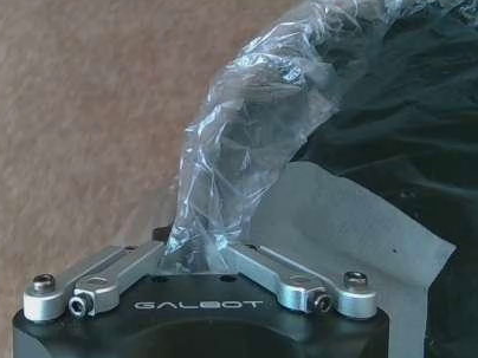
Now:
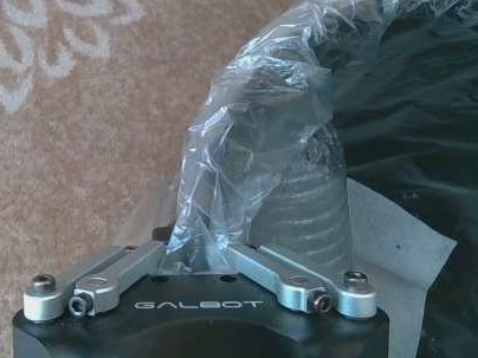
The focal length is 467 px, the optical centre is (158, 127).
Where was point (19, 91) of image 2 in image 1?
out of view
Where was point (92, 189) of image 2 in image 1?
out of view
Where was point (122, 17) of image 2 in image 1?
out of view
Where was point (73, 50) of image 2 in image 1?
out of view
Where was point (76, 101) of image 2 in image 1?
out of view
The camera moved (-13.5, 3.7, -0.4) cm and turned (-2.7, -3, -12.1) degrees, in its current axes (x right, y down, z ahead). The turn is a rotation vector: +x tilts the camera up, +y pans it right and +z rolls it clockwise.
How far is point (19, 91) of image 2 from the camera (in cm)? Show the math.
Same point in image 1: out of view, so can't triangulate
Depth by eye ≈ 43.6 cm
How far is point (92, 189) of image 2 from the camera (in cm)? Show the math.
Same point in image 1: out of view, so can't triangulate
Depth by eye ≈ 41.4 cm
